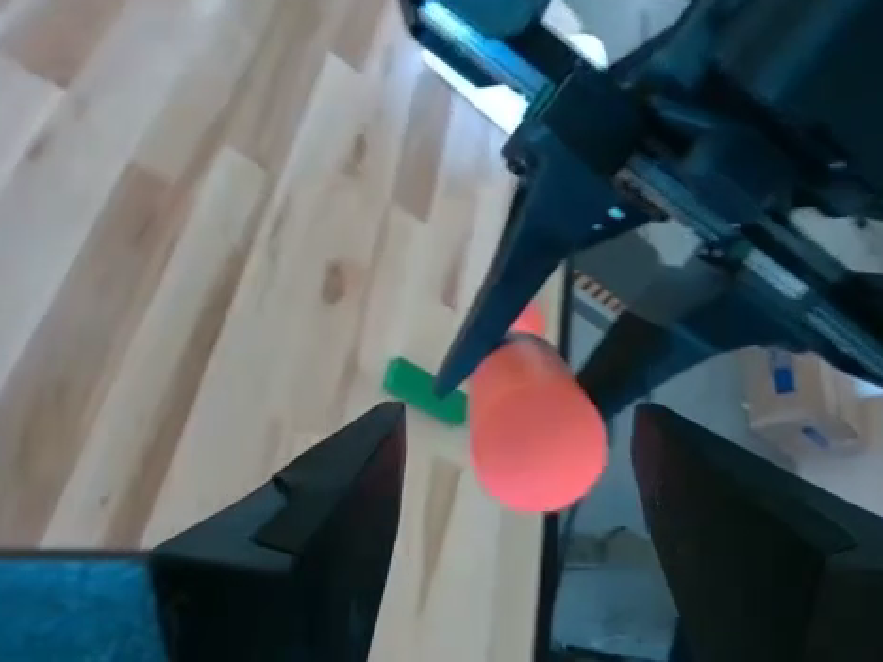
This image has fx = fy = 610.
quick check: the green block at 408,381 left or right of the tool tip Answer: Left.
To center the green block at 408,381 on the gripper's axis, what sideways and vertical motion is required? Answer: 61 millimeters left, then 142 millimeters down.
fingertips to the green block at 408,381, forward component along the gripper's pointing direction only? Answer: 326 millimeters.
